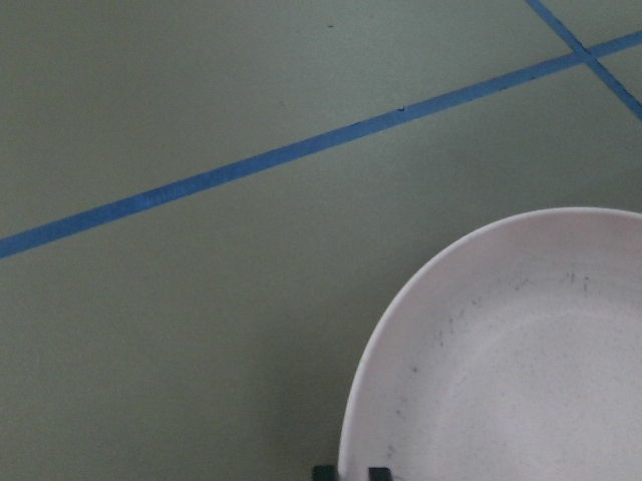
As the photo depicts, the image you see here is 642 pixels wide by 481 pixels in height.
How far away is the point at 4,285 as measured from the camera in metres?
0.20

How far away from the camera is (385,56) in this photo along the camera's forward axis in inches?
11.06

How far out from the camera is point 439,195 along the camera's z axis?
0.780 ft

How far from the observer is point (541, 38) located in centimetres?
30.2

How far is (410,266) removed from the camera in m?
0.22

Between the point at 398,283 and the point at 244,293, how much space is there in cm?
7.0

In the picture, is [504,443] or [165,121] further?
[165,121]

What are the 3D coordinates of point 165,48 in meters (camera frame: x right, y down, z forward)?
(-0.090, -0.112, 0.268)

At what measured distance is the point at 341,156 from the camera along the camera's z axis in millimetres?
244

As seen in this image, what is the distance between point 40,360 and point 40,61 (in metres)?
0.17

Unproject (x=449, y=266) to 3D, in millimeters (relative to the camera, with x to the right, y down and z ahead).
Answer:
(53, 9, 191)

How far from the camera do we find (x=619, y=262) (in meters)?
0.21

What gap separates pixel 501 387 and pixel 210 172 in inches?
6.51

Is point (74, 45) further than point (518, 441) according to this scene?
Yes

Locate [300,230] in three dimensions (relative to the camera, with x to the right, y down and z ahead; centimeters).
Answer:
(-1.0, -0.6, 22.1)

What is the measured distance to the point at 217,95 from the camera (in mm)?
256

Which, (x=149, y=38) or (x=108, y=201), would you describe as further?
(x=149, y=38)

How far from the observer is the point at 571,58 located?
0.969ft

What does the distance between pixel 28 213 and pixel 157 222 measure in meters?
0.06

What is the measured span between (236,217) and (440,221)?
0.327 feet

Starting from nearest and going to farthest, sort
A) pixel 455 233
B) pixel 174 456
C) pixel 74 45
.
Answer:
pixel 174 456 → pixel 455 233 → pixel 74 45

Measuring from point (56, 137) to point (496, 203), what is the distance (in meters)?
0.23

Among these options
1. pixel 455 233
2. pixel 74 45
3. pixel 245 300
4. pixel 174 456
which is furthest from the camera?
pixel 74 45
